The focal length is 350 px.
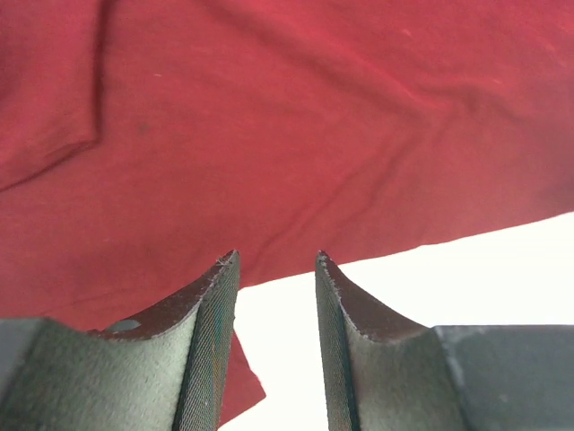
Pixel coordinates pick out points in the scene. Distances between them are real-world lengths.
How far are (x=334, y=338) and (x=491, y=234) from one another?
0.26 m

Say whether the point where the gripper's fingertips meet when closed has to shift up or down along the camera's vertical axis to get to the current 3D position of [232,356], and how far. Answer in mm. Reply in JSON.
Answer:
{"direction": "down", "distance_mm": 85}

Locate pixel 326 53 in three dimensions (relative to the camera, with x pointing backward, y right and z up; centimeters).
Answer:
(-26.1, 2.5, 12.4)

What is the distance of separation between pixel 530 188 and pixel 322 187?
0.585 feet

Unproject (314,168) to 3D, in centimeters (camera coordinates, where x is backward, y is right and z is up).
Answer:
(-27.0, 1.7, 3.8)

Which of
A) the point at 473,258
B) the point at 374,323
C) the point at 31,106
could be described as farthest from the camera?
the point at 473,258

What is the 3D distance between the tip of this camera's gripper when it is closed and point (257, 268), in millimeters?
126

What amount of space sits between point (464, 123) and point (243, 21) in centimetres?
18.8

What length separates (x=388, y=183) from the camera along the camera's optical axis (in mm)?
277

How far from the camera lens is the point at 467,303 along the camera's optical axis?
29.8 cm

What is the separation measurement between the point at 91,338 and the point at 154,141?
0.24 metres

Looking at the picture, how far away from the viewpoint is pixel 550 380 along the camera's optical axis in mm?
31

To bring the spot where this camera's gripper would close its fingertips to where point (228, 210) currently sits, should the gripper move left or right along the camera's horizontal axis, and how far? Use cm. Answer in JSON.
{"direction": "left", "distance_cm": 4.1}

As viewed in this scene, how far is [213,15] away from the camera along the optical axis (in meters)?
0.25

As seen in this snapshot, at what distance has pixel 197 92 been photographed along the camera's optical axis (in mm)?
255

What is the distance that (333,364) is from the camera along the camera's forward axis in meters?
0.09

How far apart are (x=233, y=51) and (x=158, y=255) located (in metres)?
0.16

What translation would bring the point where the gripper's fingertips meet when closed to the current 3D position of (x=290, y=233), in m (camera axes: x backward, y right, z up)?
(-0.123, 0.006, 0.012)

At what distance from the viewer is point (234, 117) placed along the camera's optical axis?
0.853 feet

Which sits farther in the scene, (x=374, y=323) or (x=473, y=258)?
(x=473, y=258)

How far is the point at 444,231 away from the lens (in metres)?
0.29

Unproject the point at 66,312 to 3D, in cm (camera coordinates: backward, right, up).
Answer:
(-26.0, -17.0, -7.0)

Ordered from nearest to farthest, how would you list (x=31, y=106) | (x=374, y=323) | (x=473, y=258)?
(x=374, y=323) < (x=31, y=106) < (x=473, y=258)

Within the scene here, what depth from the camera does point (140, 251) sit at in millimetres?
262

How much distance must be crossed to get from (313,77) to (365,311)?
217 millimetres

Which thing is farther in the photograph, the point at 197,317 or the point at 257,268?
the point at 257,268

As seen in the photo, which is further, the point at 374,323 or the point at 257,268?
the point at 257,268
